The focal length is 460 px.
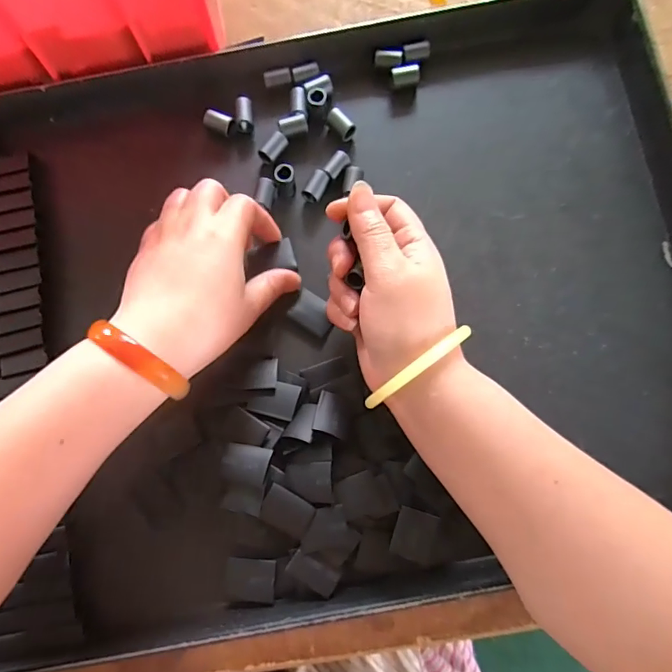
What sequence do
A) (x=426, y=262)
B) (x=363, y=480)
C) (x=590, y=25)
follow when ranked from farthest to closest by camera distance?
1. (x=590, y=25)
2. (x=363, y=480)
3. (x=426, y=262)

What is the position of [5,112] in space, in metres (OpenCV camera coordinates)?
(-0.249, -0.165, 0.355)

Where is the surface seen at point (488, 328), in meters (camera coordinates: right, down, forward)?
(0.106, -0.003, 0.326)

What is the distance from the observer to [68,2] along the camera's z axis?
31.1 centimetres

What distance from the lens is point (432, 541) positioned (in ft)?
0.940

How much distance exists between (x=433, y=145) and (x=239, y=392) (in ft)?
0.759

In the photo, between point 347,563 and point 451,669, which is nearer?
point 347,563

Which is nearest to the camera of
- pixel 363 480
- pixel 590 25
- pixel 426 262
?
pixel 426 262

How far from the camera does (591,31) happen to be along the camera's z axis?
1.196ft

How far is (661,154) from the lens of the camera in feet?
1.117

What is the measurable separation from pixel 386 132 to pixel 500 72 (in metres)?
0.094

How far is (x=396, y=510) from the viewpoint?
29.1 cm

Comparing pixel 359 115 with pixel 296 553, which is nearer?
pixel 296 553

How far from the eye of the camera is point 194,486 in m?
0.295

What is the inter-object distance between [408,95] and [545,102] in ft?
0.327

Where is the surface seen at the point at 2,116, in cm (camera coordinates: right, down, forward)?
(-25.1, -16.3, 35.5)

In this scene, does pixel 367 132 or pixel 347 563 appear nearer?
pixel 347 563

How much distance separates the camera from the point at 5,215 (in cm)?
33.1

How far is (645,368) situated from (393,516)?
19.9cm

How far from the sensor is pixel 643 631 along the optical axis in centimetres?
20.7

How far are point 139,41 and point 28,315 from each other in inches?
8.18

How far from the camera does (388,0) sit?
39.4 centimetres

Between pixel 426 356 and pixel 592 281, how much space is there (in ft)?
0.559
